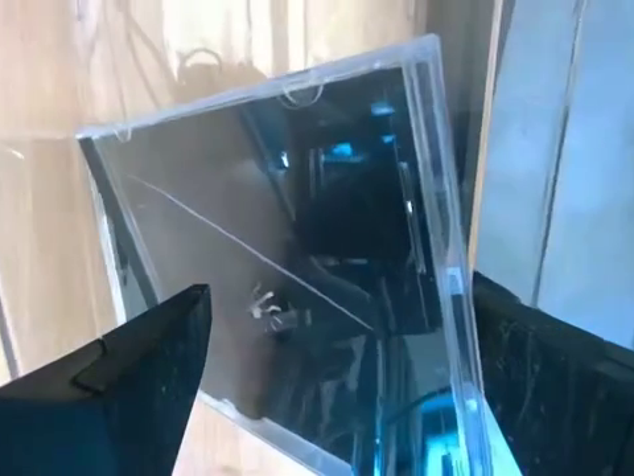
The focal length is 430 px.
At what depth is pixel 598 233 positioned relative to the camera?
0.260 meters

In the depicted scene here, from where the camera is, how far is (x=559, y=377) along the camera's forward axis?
0.071 m

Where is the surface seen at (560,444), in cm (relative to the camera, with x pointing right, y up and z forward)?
(3.9, -3.3, 7.2)

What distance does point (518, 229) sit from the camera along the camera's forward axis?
0.799 ft

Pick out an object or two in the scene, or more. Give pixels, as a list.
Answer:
- clear jewel case [300,251]

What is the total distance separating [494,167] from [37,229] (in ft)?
0.726

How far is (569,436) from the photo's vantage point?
70 mm

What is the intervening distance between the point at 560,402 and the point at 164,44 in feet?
0.583

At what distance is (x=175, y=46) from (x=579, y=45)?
0.194m

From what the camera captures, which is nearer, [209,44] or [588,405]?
[588,405]

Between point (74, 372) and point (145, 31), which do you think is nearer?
point (74, 372)

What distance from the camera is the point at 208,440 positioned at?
0.233 metres

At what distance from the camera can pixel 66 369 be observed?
61mm

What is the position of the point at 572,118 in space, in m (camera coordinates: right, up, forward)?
(0.132, 0.062, 0.231)

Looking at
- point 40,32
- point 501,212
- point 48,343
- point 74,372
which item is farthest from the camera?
point 501,212

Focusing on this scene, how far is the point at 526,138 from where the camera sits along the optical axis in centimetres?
22.7

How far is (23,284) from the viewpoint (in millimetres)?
184

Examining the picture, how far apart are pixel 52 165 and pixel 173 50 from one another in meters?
0.071
